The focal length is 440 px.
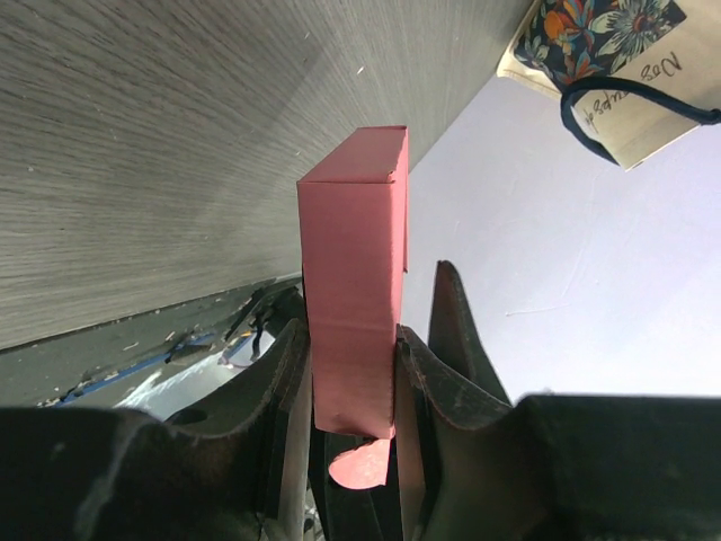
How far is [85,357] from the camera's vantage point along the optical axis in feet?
0.779

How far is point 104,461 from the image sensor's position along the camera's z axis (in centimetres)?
3.1

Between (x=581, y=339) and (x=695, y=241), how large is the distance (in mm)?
249

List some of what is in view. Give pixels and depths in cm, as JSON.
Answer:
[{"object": "tote bag", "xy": [614, 67], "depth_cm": 47.6}, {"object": "paper box", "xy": [350, 259], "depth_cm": 11.5}]

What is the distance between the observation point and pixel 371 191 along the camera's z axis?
0.350ft

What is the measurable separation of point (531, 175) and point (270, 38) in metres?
0.695

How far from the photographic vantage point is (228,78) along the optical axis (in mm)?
167

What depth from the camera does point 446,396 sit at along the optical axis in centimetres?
8.0

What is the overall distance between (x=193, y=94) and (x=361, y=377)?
0.377 feet

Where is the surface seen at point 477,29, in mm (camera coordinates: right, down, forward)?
(115, -242, 437)

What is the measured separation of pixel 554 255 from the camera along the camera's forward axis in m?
0.785

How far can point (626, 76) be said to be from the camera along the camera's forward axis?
471 mm

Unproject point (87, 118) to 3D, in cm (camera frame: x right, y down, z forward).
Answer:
(-7.9, -4.4, 12.6)

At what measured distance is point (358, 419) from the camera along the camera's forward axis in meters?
0.139

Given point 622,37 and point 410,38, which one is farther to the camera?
point 622,37

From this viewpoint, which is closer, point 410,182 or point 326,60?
point 326,60

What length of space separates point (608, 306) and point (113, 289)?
797mm

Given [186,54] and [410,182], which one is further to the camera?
[410,182]
